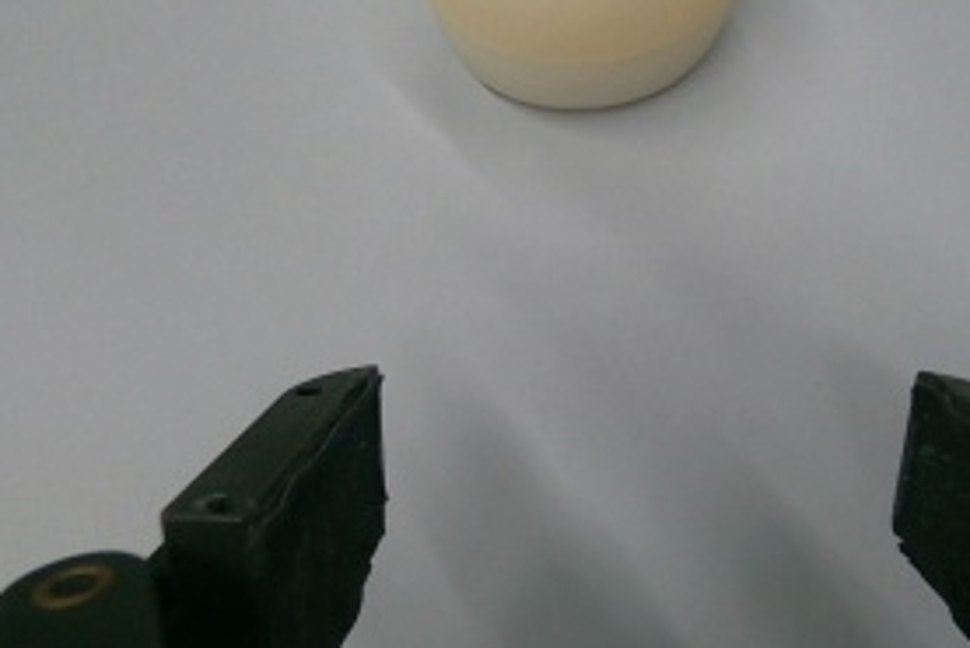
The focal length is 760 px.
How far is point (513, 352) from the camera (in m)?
0.14
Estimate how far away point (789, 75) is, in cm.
16.0
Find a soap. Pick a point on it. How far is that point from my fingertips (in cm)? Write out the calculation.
Where the fingertips would meet: at (626, 401), depth ≈ 11.2 cm
Soap: at (579, 19), depth ≈ 13.6 cm
Ahead = object depth − fingertip depth = 13.6 − 11.2 = 2.4 cm
Right of the fingertips ≈ -0.6 cm
Down from the fingertips ≈ -6.7 cm
Total distance = √(ahead² + right² + down²) = √(2.4² + (-0.6)² + (-6.7)²) = 7.1 cm
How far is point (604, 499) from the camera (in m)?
0.13
